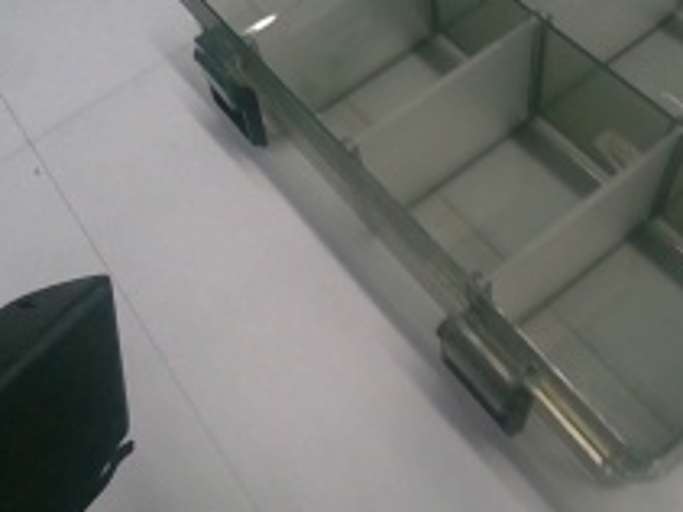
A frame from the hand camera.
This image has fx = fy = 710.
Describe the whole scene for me A transparent compartment box with pale dividers sits at the upper right on a whitish surface marked with thin lines. Two dark latches are on its near side, and the compartments look mostly empty. A black piece, probably part of the gripper, pokes in from the lower left.
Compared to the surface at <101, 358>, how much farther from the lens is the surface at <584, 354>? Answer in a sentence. I'd say 9.0 cm.
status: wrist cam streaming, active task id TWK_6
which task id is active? The active task id is TWK_6.
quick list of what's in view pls A clear divided plastic box with dark latches, a pale surface with thin lines, and a black gripper part at the lower left.
